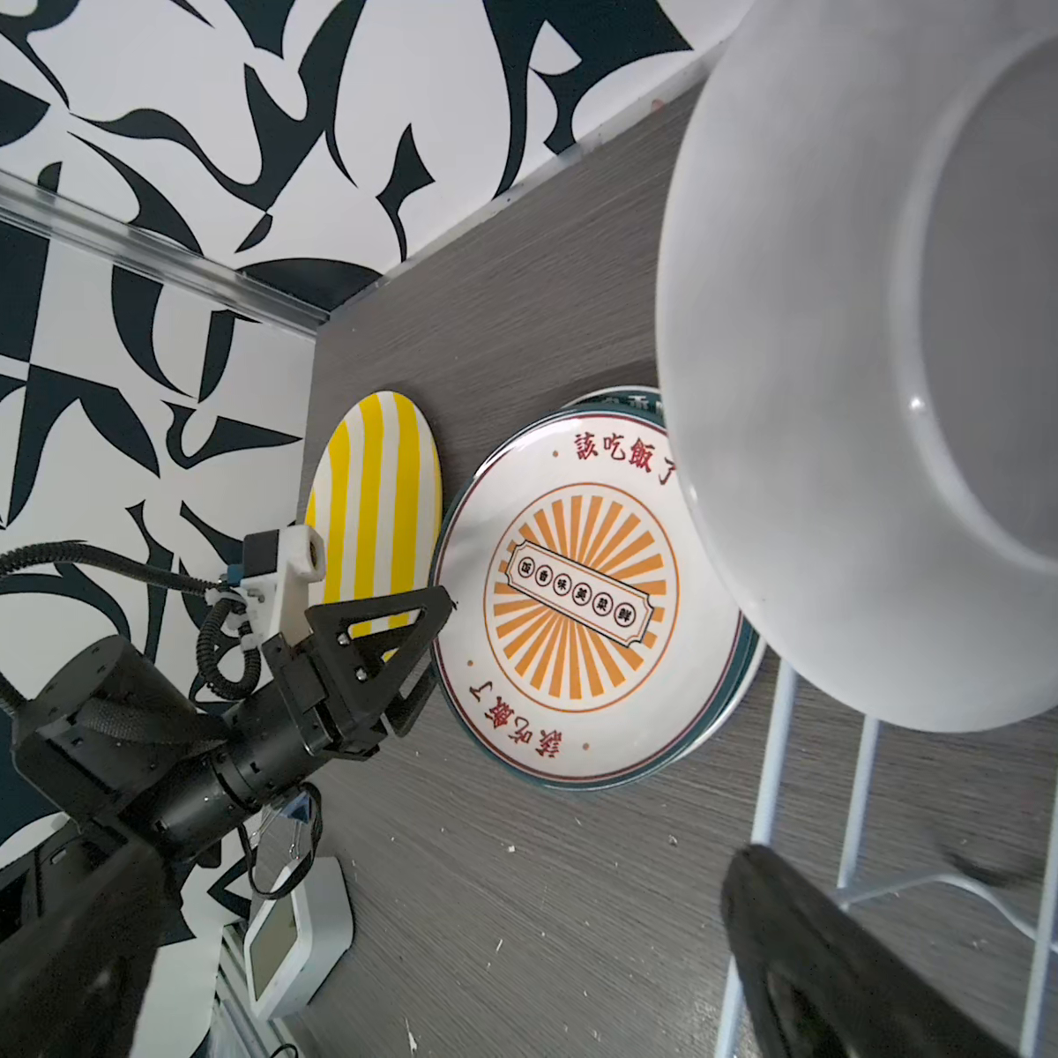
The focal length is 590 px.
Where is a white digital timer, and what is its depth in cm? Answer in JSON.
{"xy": [300, 935], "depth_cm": 50.4}
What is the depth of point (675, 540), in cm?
30.7
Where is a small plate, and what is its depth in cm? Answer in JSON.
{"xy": [599, 648], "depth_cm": 33.7}
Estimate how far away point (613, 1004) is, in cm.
31.9
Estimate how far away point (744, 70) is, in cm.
12.0
